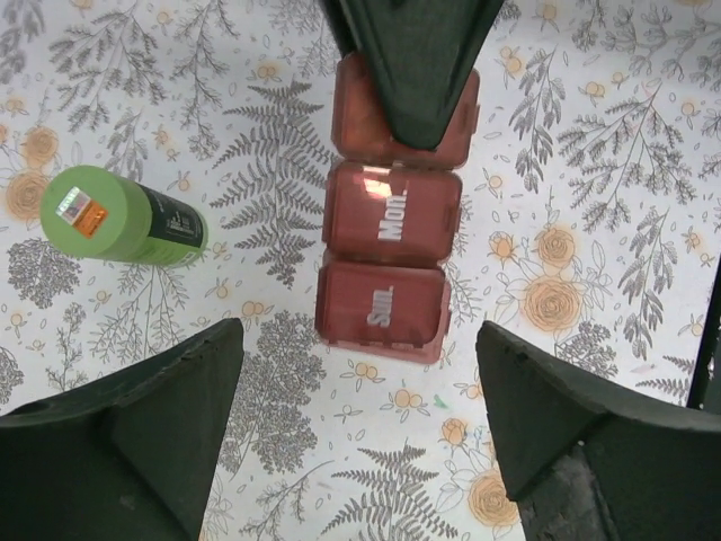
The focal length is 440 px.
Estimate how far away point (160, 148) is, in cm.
34.1
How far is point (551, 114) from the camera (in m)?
0.323
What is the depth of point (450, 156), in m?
0.124
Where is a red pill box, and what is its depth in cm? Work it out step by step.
Position in the image: (374, 309)
Endpoints: (317, 306), (448, 317)
Span in the image = √((448 - 317)² + (317 - 306)²) = 131 px
Physical span ≈ 4.0 cm
Depth = focal length × physical span / span in the image = 440 × 4.0 / 131 = 13.4 cm
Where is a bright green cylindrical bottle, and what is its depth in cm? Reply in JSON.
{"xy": [98, 214], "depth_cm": 23.1}
